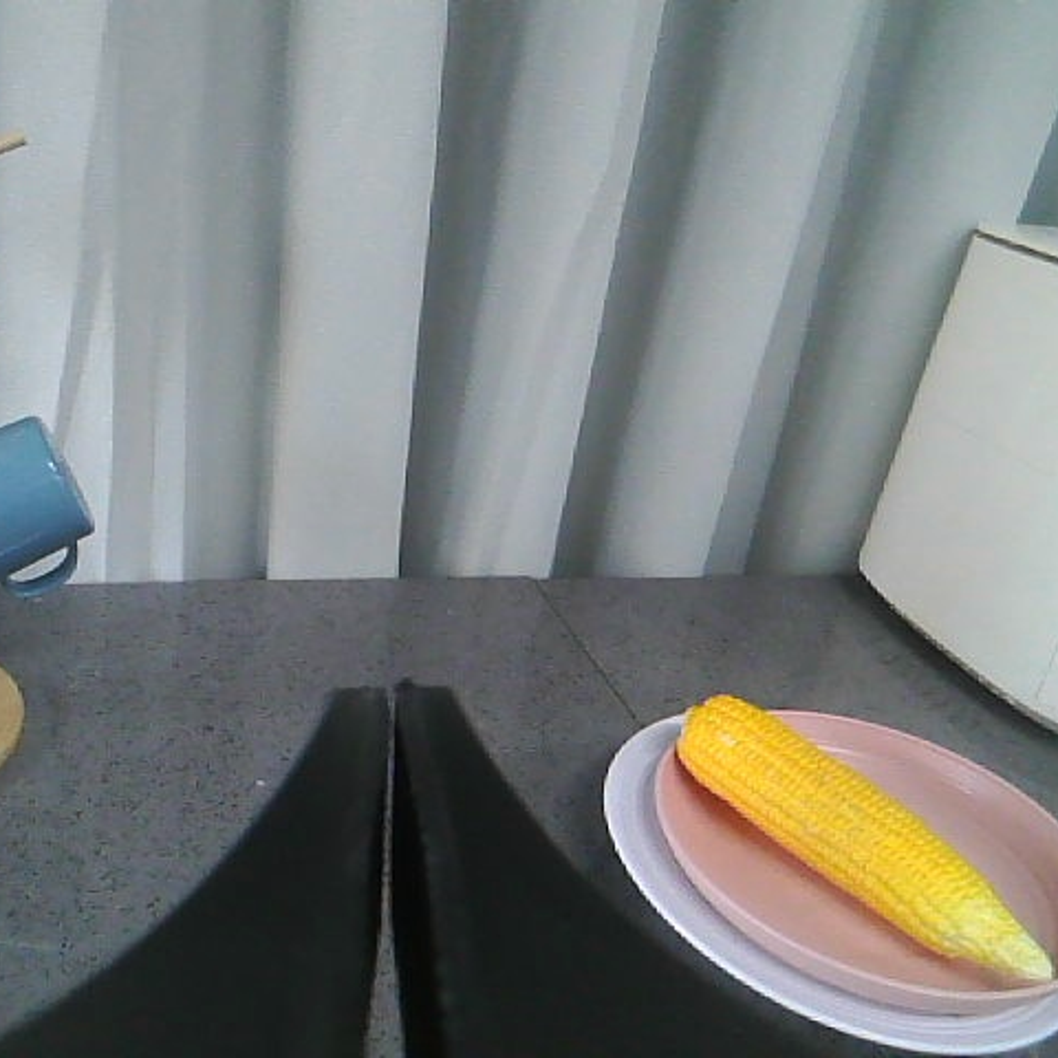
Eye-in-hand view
Width-wise, the corn cob at (x=847, y=827) comes in at 5.0 centimetres.
The distance separating the corn cob at (x=847, y=827) and the plate at (x=770, y=878) is roughly 4.4 centimetres.
